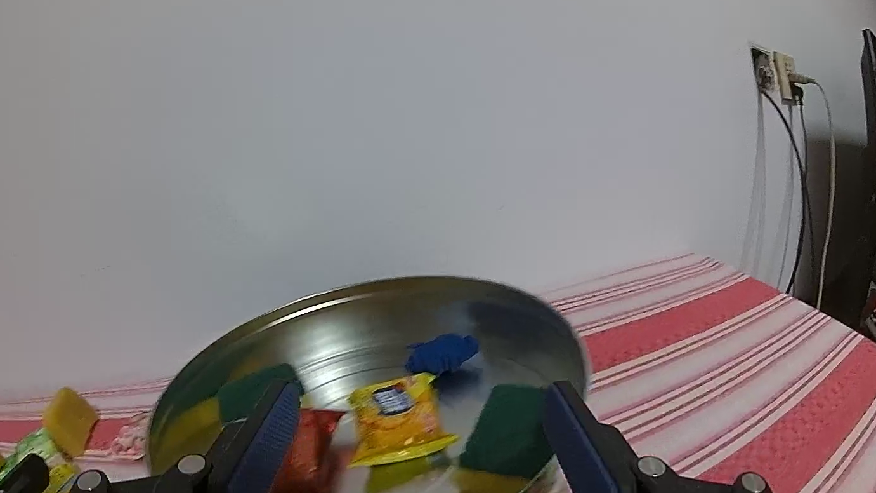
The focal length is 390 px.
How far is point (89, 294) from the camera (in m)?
0.33
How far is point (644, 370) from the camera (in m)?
0.27
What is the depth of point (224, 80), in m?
0.30
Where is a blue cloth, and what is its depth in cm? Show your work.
Location: (448, 352)
Opposite edges: (407, 361), (478, 346)
Apparent size = √((478 - 407)² + (361 - 346)²) = 73 px
True size ≈ 5.7 cm
Depth = focal length × true size / apparent size = 390 × 5.7 / 73 = 30.5 cm
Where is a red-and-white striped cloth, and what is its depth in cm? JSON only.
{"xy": [719, 375], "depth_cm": 23.2}
